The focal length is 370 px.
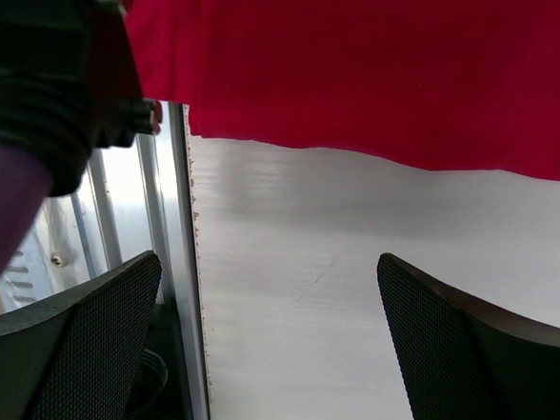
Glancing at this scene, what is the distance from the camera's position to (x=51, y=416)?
0.254ft

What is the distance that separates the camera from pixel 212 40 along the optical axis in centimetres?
15.8

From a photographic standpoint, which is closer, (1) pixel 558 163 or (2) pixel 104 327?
(2) pixel 104 327

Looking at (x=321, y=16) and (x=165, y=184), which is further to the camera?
(x=165, y=184)

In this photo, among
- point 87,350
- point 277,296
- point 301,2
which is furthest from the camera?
point 277,296

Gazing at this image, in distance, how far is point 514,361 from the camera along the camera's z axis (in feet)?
0.22

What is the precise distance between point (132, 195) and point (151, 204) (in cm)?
1.1

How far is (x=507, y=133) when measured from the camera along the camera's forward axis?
16.1 cm

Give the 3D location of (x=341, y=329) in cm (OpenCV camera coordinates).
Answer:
(3.5, 6.9, 21.5)

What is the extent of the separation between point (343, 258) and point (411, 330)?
8.3 centimetres

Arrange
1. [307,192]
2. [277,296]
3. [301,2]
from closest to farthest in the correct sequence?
[301,2], [307,192], [277,296]

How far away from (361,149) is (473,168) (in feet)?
0.17

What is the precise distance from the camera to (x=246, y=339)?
0.23 m

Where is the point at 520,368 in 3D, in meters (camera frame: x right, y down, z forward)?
(0.042, 0.027, 0.065)

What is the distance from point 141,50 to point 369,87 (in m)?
0.10

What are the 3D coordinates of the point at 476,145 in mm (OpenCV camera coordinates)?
(86, -28, 164)

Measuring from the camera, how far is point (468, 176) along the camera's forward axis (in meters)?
0.17

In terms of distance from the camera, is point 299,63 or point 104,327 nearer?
point 104,327

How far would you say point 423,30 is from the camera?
0.15 m

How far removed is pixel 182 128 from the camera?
182 millimetres

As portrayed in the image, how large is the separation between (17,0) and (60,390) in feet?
0.25

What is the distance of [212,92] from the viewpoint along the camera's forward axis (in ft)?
0.54

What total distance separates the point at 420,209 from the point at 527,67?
7.2 centimetres
